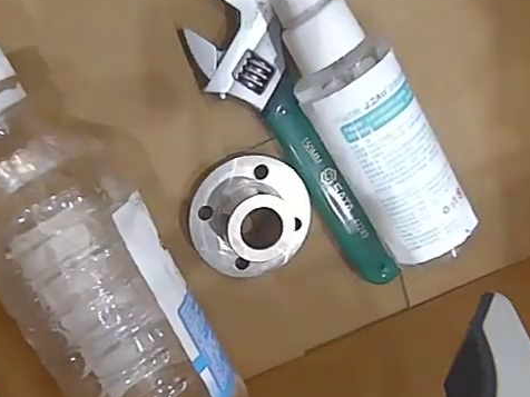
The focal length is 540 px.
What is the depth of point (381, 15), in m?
0.215
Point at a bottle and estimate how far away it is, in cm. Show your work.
Pixel: (74, 257)
Endpoints: (10, 313), (150, 219)
Apparent size = √((150 - 10)² + (313 - 219)²) = 169 px
Real size ≈ 6.0 cm
Depth = focal length × real size / apparent size = 540 × 6.0 / 169 = 19.2 cm
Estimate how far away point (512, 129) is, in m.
0.241
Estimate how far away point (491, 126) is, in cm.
23.9
